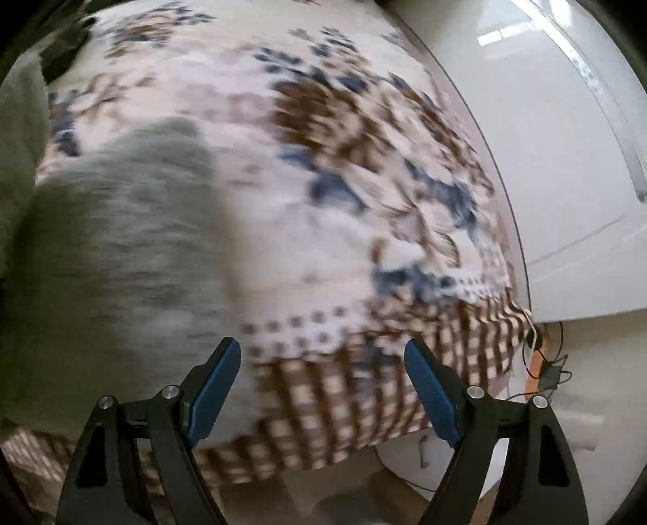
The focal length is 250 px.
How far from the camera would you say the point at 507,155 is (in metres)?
0.41

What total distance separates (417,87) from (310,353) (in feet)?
1.47

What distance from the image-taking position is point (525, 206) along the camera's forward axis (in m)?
0.41

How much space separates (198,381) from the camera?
8.0 centimetres

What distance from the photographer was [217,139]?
0.22m

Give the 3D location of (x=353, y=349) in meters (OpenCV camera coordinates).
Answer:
(0.029, 0.069, 0.247)

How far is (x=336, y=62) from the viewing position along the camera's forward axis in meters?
0.28

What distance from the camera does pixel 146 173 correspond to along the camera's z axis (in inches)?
6.99

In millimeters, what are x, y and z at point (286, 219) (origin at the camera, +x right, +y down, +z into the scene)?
(-35, -57, 241)

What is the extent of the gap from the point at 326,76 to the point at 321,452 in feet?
1.53

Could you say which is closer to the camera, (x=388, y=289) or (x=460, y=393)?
(x=460, y=393)

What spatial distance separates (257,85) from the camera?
24.1 cm

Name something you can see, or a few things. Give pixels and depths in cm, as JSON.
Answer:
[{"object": "pants", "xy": [113, 242], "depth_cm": 16.2}]

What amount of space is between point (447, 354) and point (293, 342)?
7.56 inches

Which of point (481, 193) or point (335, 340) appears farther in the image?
point (481, 193)

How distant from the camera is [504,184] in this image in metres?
0.38

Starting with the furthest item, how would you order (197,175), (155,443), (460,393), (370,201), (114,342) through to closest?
(370,201) → (197,175) → (114,342) → (460,393) → (155,443)

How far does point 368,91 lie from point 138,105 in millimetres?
307
